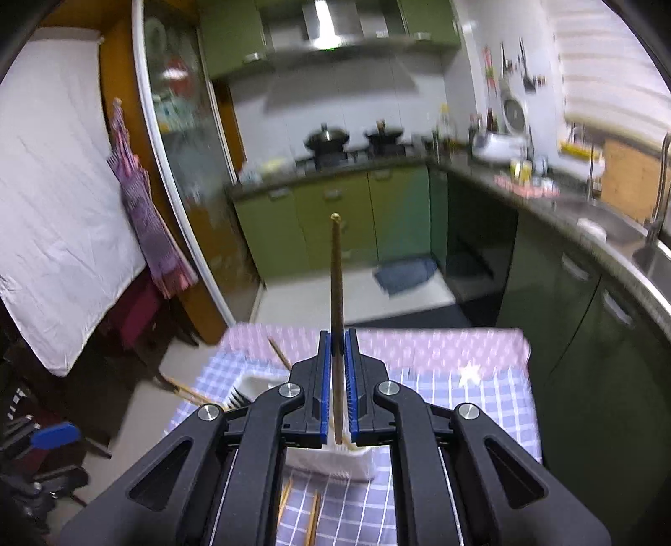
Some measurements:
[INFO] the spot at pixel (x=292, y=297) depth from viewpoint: 1.85 metres
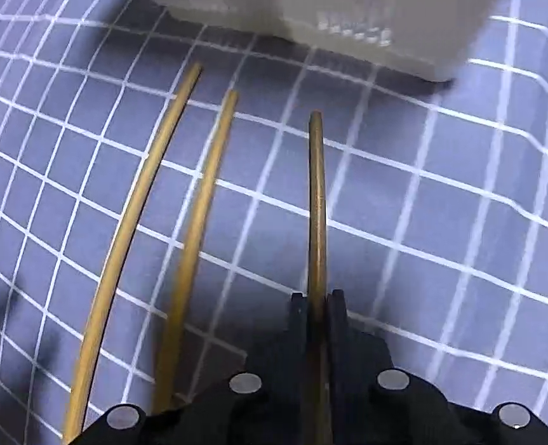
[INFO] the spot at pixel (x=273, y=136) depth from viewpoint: 0.14 metres
